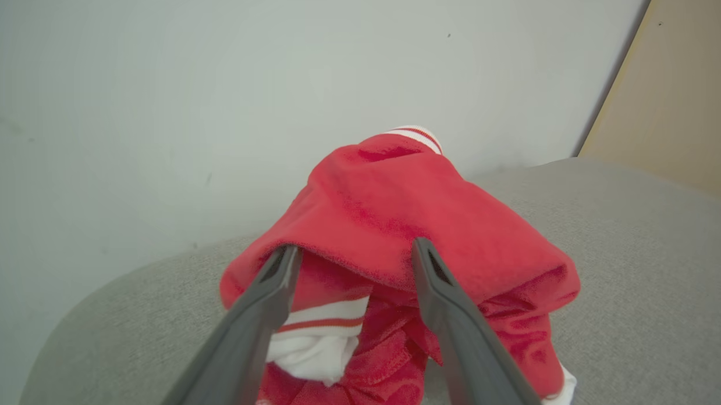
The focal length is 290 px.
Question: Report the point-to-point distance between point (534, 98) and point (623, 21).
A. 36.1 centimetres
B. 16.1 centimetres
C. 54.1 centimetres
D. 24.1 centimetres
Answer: A

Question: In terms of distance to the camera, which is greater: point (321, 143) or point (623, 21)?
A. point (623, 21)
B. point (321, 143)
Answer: A

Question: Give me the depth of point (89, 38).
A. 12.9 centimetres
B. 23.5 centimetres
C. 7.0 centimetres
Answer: B

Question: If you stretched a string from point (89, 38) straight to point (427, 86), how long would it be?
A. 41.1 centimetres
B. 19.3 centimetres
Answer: A

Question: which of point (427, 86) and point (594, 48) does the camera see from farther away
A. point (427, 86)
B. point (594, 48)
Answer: B

